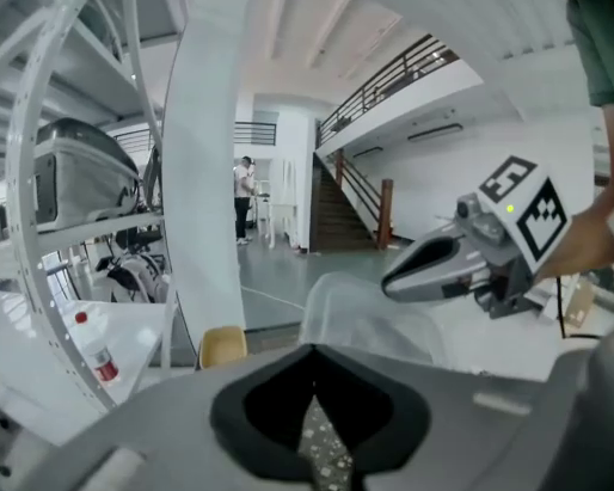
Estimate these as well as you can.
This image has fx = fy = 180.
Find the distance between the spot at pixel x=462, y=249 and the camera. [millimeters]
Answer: 150
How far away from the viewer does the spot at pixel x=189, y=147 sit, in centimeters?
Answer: 48.7
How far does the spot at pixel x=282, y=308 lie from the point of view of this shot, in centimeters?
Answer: 142.7
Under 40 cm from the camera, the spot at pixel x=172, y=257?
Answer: nope
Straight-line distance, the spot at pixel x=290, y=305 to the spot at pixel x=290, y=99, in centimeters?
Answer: 728.3
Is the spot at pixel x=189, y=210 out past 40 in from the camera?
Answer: nope
